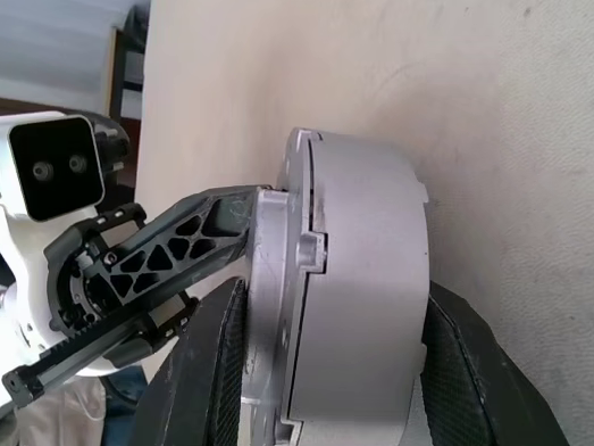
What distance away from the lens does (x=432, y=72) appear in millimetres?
135

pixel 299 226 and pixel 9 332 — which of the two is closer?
pixel 299 226

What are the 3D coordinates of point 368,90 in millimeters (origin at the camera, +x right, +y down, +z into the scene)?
(26, -48, 164)

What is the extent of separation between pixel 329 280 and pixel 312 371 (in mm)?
16

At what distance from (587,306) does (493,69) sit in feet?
0.20

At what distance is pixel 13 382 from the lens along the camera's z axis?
131 millimetres

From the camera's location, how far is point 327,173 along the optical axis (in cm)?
9.0

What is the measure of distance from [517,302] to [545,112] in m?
0.04

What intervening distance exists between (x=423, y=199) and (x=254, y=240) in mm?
35

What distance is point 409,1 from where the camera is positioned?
0.15 meters

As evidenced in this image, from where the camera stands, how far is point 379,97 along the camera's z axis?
6.17 inches

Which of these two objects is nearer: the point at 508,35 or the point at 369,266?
the point at 369,266

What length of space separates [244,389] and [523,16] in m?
0.11

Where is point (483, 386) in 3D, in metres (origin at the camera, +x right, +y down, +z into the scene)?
(0.028, 0.025, 0.068)

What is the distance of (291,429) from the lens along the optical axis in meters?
0.08

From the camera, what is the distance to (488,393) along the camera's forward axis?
0.221ft

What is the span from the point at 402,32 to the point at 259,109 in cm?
11.6

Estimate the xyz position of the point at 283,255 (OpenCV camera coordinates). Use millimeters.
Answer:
(-3, 6, 90)

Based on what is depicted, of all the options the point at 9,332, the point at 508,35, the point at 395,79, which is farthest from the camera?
the point at 9,332

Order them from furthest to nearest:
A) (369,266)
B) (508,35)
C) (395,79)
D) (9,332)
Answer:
1. (9,332)
2. (395,79)
3. (508,35)
4. (369,266)

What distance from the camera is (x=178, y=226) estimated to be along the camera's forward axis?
140 mm

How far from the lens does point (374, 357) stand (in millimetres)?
79

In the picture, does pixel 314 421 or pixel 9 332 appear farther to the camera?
pixel 9 332
